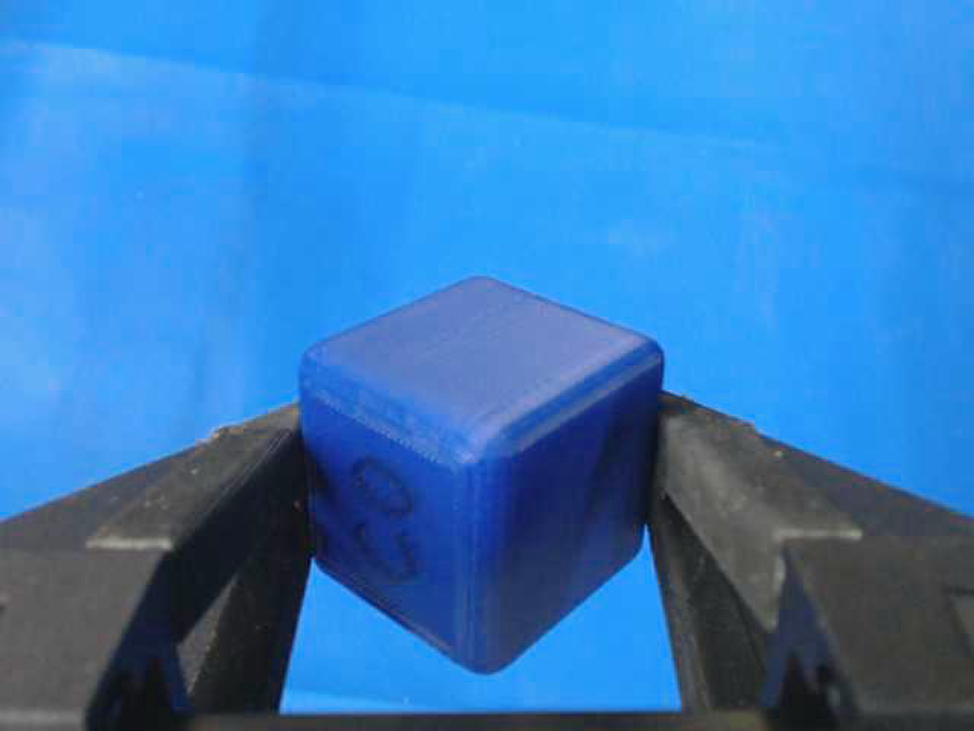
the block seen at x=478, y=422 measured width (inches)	1.9
